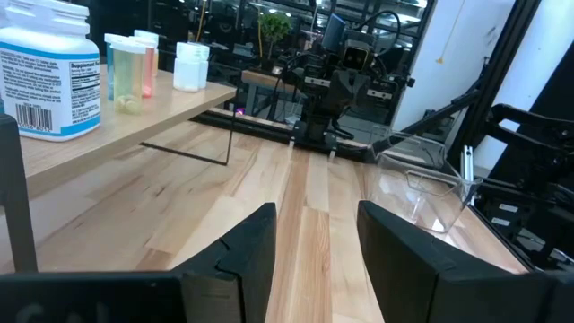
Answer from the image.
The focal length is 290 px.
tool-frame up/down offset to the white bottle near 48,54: Up by 59mm.
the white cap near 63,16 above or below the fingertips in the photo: Above.
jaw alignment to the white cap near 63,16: Left by 143mm, up by 79mm.
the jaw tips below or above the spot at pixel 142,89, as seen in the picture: Below.
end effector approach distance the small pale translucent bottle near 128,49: 200mm.
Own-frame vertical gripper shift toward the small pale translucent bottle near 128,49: Up.
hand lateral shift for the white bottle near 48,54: Left by 148mm.
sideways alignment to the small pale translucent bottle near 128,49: Left by 165mm.
